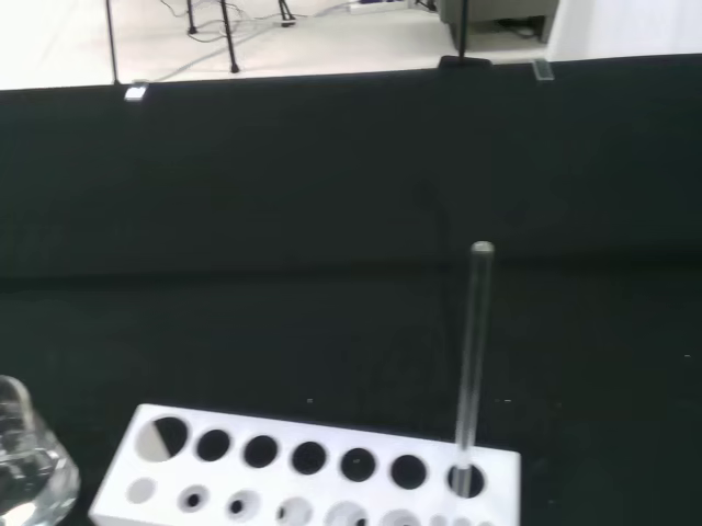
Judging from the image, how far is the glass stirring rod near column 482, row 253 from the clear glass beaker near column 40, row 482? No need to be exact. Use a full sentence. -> distance from the glass stirring rod near column 482, row 253 to the clear glass beaker near column 40, row 482 is roughly 0.33 meters
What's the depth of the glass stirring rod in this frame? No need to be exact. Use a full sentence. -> Measured from the camera, the glass stirring rod is 0.27 meters away.
